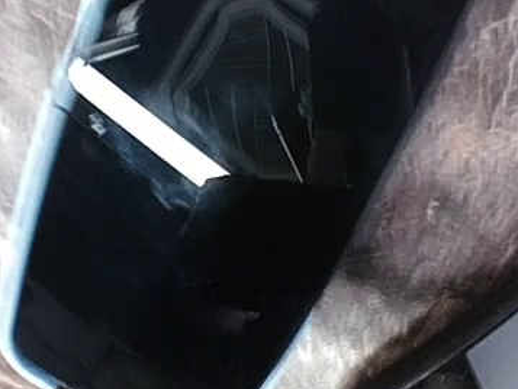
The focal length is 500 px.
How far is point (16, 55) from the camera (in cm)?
12.3
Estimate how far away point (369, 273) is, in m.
0.12
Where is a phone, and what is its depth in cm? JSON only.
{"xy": [244, 73], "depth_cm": 11.7}
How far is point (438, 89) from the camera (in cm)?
11.5
